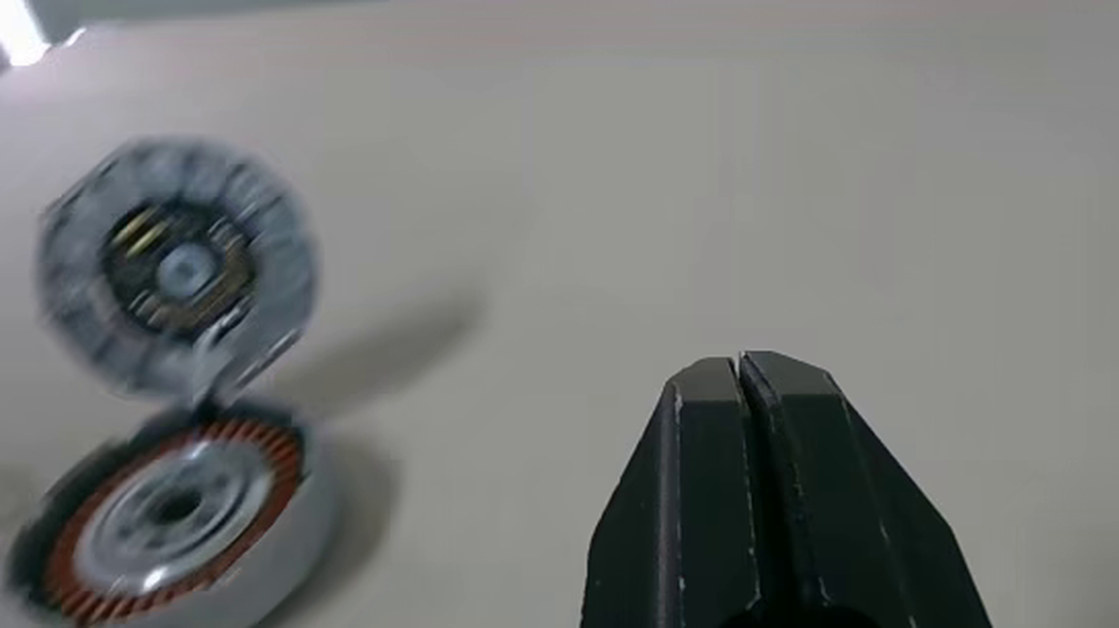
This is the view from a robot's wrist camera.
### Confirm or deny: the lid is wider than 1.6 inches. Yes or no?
yes

